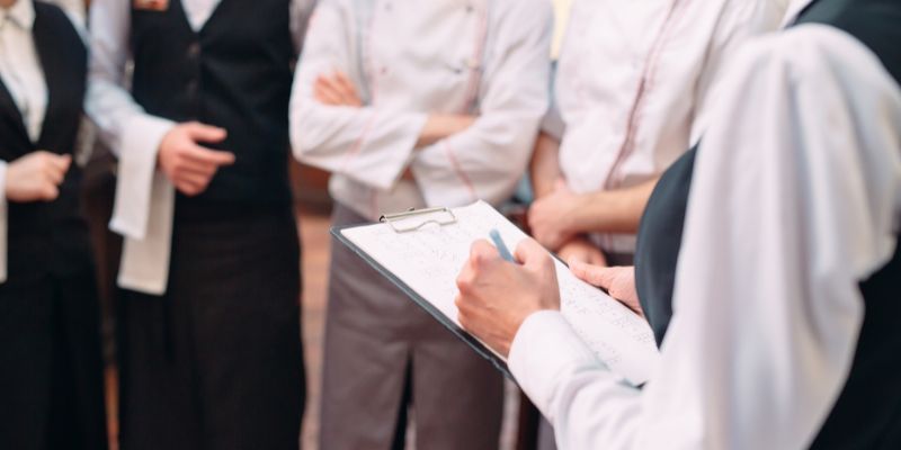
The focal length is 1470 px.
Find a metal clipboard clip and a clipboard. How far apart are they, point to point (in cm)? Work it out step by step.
Metal clipboard clip: pixel (417, 214), depth ≈ 126.0 cm
Clipboard: pixel (446, 253), depth ≈ 123.6 cm
Gap in the image plane ≈ 4.2 cm
Depth gap = 126.0 - 123.6 = 2.4 cm
Straight-line distance = √(gap in the image plane² + depth gap²) = √(4.2² + 2.4²) = 4.8 cm
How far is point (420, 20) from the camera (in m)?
1.67
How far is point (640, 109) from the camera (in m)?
1.51
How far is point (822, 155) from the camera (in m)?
0.94
